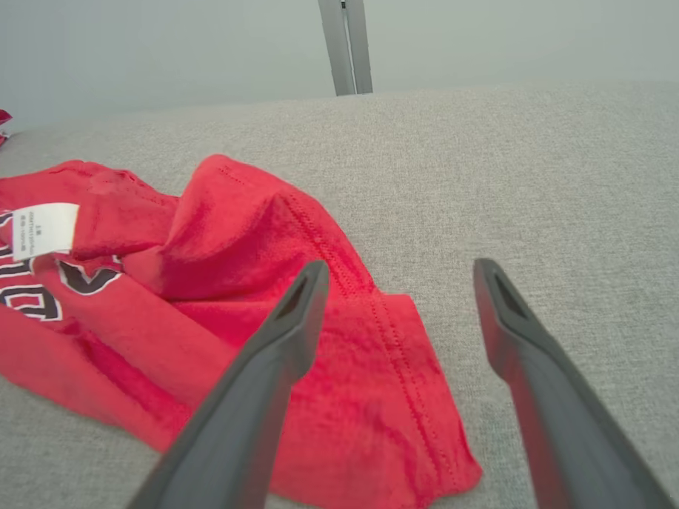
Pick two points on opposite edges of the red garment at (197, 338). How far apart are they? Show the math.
Actual size: about 13.4 cm
Opposite edges: (157, 448), (260, 170)
Size in pixels = sqrt((260 - 157)^2 + (448 - 170)^2) = 296 px
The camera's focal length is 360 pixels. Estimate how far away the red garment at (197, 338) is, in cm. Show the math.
Depth = focal length * actual size / size in pixels = 360 * 13.4 / 296 = 16.3 cm
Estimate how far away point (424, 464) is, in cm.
13.2
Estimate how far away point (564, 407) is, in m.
0.065
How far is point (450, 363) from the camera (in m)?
0.167
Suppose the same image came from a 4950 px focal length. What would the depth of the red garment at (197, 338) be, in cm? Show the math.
Depth = focal length * actual size / size in pixels = 4950 * 13.4 / 296 = 224.1 cm
